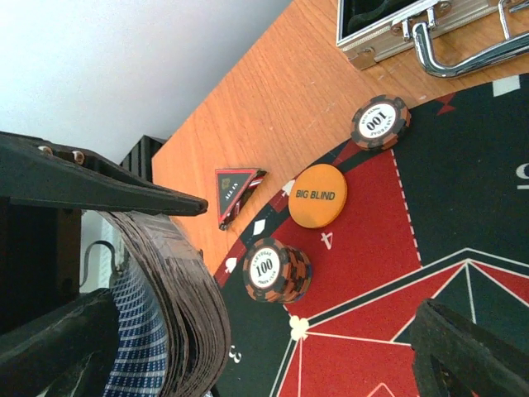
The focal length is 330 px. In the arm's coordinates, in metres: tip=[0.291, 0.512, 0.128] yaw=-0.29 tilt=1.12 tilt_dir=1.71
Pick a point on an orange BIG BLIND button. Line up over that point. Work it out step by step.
Orange BIG BLIND button: at (318, 193)
Where the gripper would land: (409, 331)
Offset right in the picture ≈ -0.044 m
Offset up in the picture ≈ 0.095 m
Picture right, in the arm's axes = (cos(yaw), sin(yaw)) = (cos(-0.29), sin(-0.29)) = (0.958, -0.286)
Picture up, in the arm's axes = (-sin(yaw), cos(yaw)) = (0.286, 0.958)
Move = offset right × picture right + offset up × picture up = -0.044 × (0.958, -0.286) + 0.095 × (0.286, 0.958) = (-0.015, 0.104) m
Goal = tip + move = (0.291, 0.512) + (-0.015, 0.104) = (0.276, 0.616) m
Distance to move = √((-0.015)² + 0.104²) = 0.105 m
Lined up before moving (within 0.02 m)? 0.105 ≥ 0.02, so no
